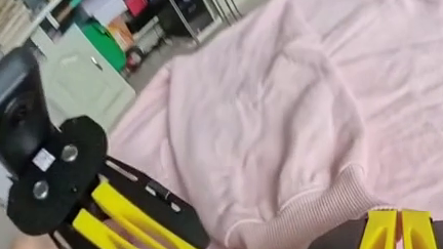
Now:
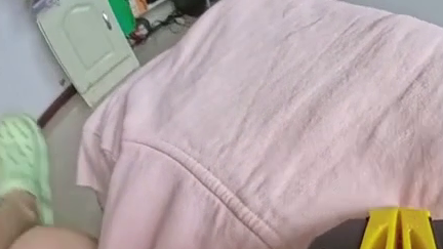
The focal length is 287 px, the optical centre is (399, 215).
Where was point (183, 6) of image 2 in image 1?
[168, 28]
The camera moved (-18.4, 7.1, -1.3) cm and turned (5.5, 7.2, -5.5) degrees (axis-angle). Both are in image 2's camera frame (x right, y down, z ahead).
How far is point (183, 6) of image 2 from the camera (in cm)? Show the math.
Match in image 1: (168, 28)
Lens distortion: too large to triangulate
Depth: about 123.0 cm
